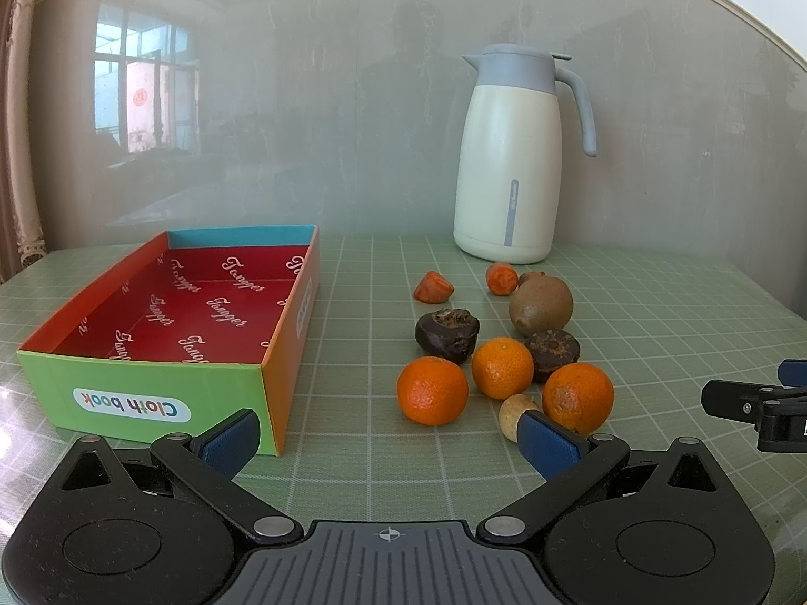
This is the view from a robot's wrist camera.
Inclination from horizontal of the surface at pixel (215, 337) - 1°
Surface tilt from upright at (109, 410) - 2°
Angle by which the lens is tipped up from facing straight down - 64°
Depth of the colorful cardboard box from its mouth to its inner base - 5.7 cm
